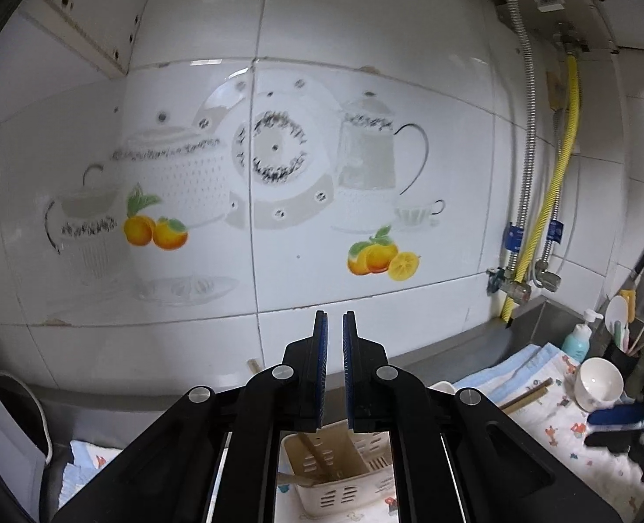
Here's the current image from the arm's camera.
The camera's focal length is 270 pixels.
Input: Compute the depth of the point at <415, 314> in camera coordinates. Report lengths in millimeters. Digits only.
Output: 353
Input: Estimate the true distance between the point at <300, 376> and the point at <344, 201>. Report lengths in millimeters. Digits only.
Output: 209
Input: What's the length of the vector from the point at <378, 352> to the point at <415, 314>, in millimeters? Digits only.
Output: 287
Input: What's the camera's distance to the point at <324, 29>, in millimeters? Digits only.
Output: 193
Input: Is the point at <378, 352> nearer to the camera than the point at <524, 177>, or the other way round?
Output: point at <378, 352>
